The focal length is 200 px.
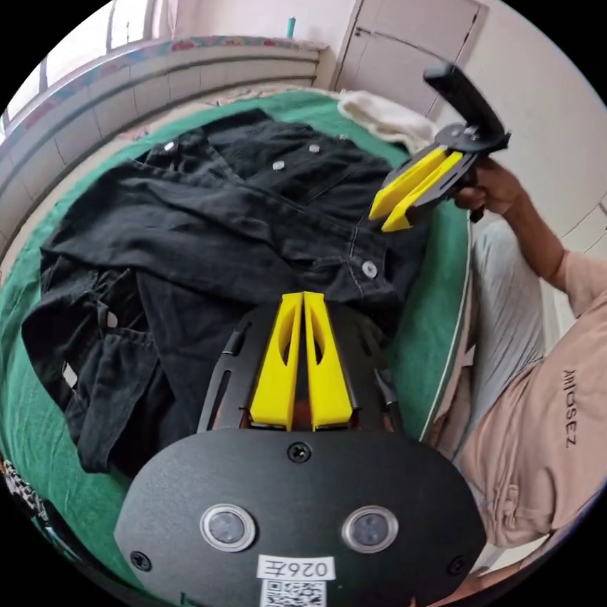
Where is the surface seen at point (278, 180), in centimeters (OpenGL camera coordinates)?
(-3.8, 18.2, -26.2)

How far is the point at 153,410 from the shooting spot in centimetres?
13.6

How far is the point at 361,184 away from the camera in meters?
0.30

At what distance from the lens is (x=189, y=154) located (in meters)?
0.27

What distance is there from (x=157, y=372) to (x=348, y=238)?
0.27m

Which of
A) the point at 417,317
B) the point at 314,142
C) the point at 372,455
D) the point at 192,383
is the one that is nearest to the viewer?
the point at 372,455

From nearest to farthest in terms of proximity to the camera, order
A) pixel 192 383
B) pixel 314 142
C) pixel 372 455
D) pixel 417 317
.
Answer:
pixel 372 455, pixel 192 383, pixel 417 317, pixel 314 142

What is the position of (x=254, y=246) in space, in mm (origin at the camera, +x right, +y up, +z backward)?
(-56, 64, -219)

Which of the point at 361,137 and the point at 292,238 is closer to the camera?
the point at 292,238

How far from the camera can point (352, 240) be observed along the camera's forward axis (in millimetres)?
252

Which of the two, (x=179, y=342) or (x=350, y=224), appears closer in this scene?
(x=179, y=342)

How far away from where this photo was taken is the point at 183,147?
261 millimetres

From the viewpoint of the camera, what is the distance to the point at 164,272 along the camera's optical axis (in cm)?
17.7

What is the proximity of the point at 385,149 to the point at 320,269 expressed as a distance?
45.6 cm

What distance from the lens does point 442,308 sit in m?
0.23

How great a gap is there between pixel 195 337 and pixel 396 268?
24.5cm

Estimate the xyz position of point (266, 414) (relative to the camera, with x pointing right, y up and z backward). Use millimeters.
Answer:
(-13, -38, -62)

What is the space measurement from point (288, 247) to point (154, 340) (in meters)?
0.18

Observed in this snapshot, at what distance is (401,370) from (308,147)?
40.8 centimetres

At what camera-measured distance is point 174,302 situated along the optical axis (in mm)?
178

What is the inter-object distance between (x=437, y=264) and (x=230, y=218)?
29.7cm

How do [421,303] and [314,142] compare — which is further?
[314,142]

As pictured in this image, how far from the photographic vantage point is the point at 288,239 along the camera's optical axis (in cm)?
23.9
